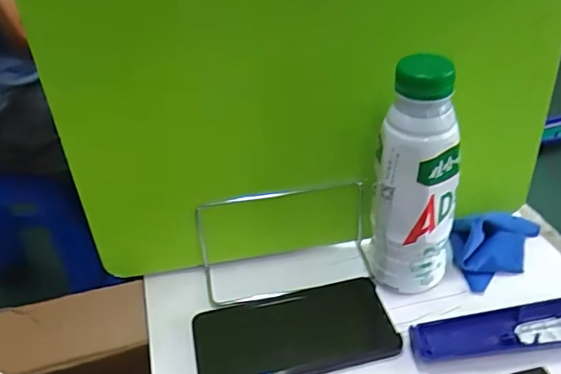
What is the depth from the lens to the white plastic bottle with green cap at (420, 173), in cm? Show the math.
Edge pixels: (432, 53), (401, 293)
Real size across the view ≈ 18.7 cm
Size in pixels = √((432 − 401)² + (293 − 53)²) = 242 px
Focal length ≈ 520 px
Depth = focal length × real size / size in pixels = 520 × 18.7 / 242 = 40.2 cm
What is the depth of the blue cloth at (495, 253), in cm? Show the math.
Edge pixels: (450, 233), (539, 233)
Real size across the view ≈ 7.9 cm
Size in pixels = 539 − 450 = 89 px
Depth = focal length × real size / size in pixels = 520 × 7.9 / 89 = 46.2 cm
